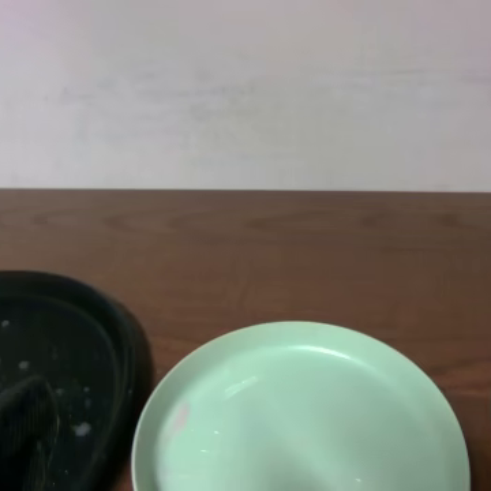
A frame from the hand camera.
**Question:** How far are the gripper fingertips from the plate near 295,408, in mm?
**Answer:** 219 mm

